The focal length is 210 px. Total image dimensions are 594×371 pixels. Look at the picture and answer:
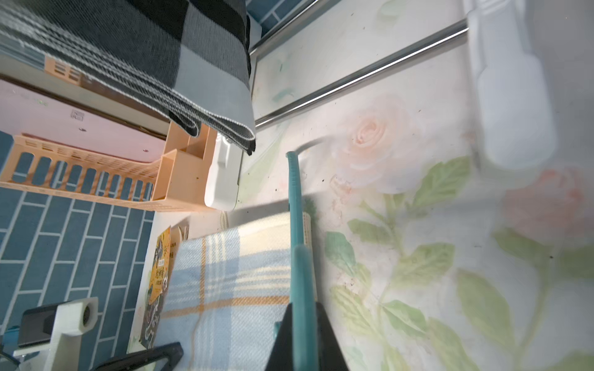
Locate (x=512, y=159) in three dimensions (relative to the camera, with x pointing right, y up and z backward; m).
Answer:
(0.132, 0.019, -0.129)

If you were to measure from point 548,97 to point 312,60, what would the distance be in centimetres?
28.6

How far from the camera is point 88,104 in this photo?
1.064 ft

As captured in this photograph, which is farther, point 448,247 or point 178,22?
point 178,22

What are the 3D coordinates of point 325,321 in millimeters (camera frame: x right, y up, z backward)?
(9, -44, -77)

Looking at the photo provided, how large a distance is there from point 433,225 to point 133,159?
0.56 metres

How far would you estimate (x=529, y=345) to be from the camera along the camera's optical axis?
13.3 centimetres

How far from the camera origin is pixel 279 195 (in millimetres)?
308

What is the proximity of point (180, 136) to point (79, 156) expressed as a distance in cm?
23.2

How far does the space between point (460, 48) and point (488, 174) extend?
12.0 cm

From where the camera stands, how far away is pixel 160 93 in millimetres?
184

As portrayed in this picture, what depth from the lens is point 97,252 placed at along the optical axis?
587 millimetres

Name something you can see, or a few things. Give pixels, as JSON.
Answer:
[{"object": "hanger", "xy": [294, 192]}]

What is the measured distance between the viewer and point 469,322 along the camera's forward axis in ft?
0.50

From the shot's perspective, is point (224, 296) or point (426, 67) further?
point (224, 296)

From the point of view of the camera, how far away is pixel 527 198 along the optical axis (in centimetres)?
14.8

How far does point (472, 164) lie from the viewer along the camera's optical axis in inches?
6.80
